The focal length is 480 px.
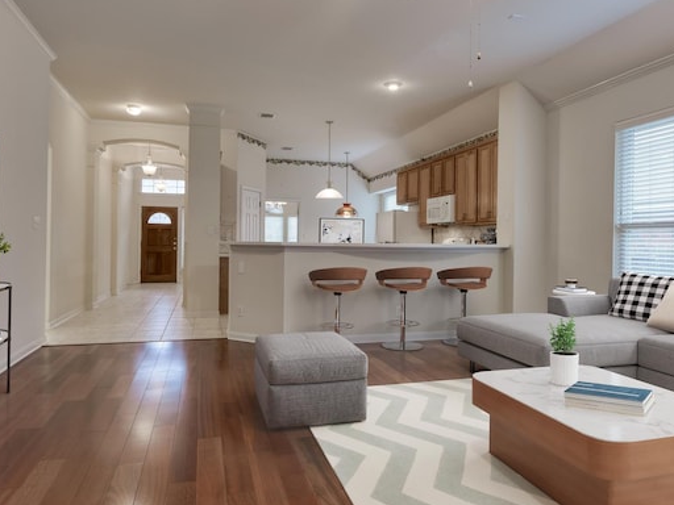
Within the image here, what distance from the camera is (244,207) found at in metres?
8.29

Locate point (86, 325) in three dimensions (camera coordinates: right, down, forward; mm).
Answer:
(-3196, 928, 6179)

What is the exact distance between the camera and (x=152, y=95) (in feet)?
20.1

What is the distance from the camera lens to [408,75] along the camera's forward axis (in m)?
5.29

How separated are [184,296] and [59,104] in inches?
120

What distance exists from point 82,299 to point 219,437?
5726 millimetres

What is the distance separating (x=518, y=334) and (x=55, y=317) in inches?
222

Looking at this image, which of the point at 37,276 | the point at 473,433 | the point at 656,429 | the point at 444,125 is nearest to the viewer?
the point at 656,429

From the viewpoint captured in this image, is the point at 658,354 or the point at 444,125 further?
the point at 444,125

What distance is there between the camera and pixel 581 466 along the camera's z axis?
5.71 feet

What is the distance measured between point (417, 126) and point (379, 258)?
317 cm

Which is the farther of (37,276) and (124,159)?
(124,159)

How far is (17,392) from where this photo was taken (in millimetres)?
3453

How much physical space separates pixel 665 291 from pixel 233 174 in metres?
6.34

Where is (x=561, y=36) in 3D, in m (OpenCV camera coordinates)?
(2.03, -1.96, 4.27)

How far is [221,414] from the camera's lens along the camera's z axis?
3.03 meters

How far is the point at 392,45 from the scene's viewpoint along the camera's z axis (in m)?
4.50

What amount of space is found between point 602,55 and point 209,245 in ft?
17.1

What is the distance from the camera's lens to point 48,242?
597 centimetres

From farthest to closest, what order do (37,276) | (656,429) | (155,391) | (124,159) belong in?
(124,159) > (37,276) > (155,391) > (656,429)

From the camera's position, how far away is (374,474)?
224cm

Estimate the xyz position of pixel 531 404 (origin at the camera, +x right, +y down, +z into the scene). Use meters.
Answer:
(0.83, 0.65, 2.06)

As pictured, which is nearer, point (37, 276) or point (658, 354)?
point (658, 354)
